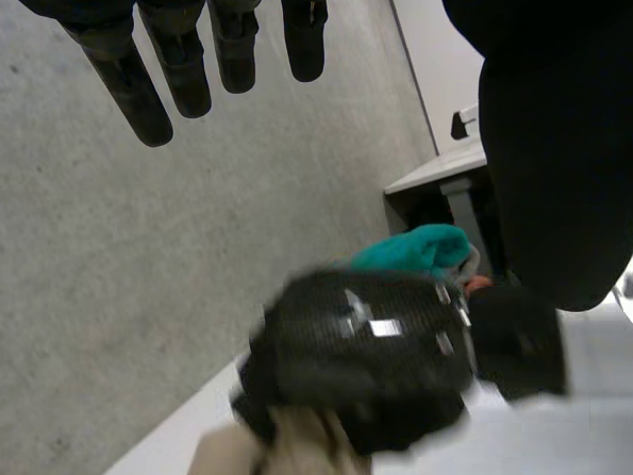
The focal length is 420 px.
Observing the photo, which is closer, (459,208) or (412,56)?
(459,208)

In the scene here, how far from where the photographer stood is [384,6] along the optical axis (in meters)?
2.413

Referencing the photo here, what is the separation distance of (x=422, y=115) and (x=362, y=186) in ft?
4.136

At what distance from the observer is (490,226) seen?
1711mm

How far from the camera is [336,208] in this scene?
4.516 feet

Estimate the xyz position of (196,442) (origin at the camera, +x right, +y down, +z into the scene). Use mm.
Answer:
(-170, 289, 585)

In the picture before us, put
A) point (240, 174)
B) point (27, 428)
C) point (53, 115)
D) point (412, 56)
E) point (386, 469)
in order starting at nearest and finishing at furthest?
point (386, 469) < point (27, 428) < point (53, 115) < point (240, 174) < point (412, 56)

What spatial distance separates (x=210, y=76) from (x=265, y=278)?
1.624ft

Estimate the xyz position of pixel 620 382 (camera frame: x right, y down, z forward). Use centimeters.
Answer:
(30.2, 14.4, 40.9)

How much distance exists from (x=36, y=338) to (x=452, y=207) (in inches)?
56.50

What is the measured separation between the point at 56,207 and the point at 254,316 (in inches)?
18.08

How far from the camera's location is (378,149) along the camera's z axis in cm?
179.9

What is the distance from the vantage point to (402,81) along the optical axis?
7.824 feet

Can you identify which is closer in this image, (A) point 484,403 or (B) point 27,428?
(A) point 484,403

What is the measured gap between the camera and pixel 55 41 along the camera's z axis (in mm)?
680

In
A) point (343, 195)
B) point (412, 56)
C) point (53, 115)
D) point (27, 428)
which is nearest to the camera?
point (27, 428)

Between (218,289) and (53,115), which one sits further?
(218,289)

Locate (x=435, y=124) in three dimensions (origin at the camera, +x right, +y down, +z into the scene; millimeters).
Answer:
(738, -703, 2583)

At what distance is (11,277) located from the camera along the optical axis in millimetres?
554

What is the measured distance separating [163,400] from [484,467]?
53.4cm

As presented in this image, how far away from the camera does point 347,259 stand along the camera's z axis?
4.457 feet

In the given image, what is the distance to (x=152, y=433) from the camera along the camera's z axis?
0.664 metres

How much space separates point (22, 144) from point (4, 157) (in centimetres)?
3.4
